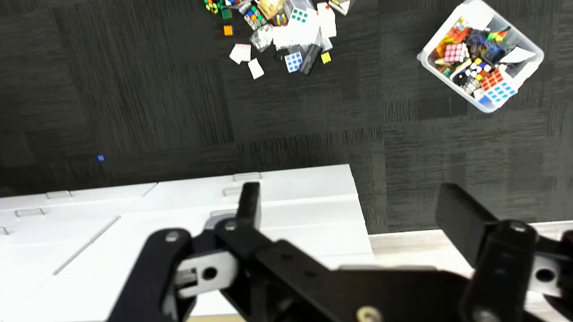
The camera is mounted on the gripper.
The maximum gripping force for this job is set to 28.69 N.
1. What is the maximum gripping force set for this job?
28.69 N
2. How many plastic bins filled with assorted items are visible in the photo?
One bin
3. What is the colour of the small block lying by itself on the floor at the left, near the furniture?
The small block is blue.
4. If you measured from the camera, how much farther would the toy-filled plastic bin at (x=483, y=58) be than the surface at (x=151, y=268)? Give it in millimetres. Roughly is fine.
I'd say 1005 millimeters.
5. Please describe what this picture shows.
The picture shows a dark carpeted floor seen from above, with a plastic bin of puzzle cubes and other colourful items, a loose pile of similar items, white furniture with handles, and a black gripper in the foreground.
